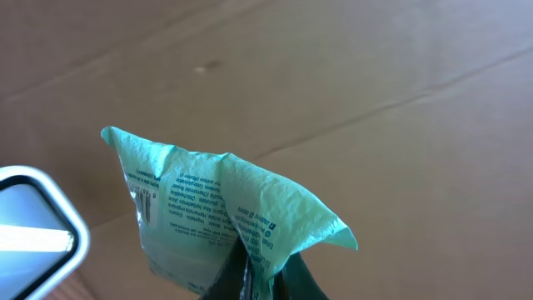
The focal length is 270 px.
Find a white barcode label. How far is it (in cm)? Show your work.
Position in the image: (145, 195)
Opposite edges: (141, 185), (156, 221)
Size in the image = √((156 - 141)² + (221 - 185)²) = 39 px
Real size ≈ 1.5 cm
Depth = focal length × real size / size in the image = 270 × 1.5 / 39 = 10.4 cm
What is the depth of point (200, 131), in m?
0.26
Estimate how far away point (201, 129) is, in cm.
26.0
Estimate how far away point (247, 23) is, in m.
0.23
